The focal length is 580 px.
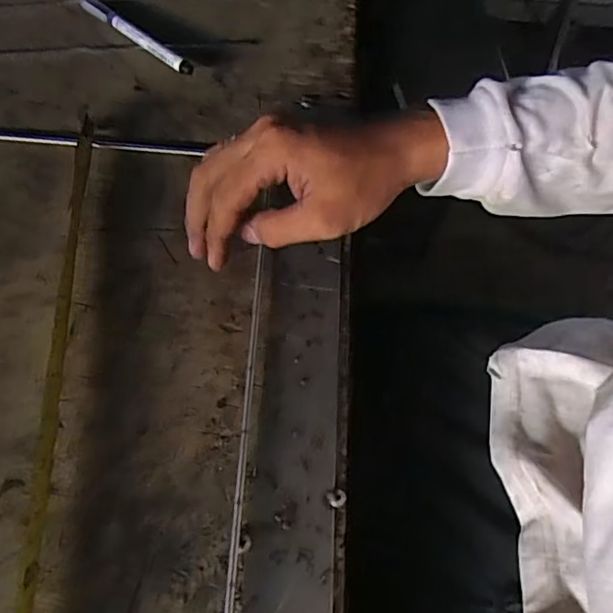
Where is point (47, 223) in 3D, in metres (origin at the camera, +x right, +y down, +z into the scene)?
(-0.181, -0.058, 0.390)

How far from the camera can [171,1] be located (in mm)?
511

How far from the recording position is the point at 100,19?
478 millimetres

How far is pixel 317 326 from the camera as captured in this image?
37.4cm

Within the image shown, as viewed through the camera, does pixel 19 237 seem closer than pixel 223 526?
No

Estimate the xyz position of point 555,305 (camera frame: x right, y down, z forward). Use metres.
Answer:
(0.593, -0.005, 1.406)

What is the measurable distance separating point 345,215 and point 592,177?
146mm

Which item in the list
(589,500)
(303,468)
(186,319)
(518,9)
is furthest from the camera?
(518,9)

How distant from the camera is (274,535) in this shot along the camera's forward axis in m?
0.315

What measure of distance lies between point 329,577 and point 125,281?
0.217 m

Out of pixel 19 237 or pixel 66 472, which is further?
pixel 19 237

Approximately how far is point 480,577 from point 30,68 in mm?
498

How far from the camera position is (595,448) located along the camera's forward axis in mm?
292

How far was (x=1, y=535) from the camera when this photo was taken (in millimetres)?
300

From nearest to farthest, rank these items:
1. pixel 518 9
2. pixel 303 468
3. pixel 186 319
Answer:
pixel 303 468 < pixel 186 319 < pixel 518 9

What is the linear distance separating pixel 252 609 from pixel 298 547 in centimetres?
3.7

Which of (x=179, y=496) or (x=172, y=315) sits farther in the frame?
(x=172, y=315)

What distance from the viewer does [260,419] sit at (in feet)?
1.127

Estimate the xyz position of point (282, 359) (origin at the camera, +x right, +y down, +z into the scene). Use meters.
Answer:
(-0.015, 0.032, 0.362)

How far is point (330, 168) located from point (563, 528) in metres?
0.232

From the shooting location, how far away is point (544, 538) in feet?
1.087

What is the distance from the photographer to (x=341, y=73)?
0.491 meters

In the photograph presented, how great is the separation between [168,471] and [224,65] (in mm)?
336
